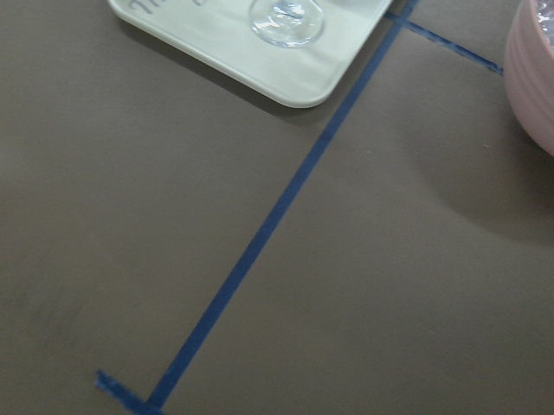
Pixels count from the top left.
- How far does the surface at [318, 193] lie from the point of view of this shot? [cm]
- 31.1 cm
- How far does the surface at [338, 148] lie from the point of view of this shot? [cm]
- 32.8 cm
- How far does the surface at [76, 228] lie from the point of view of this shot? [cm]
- 28.4 cm
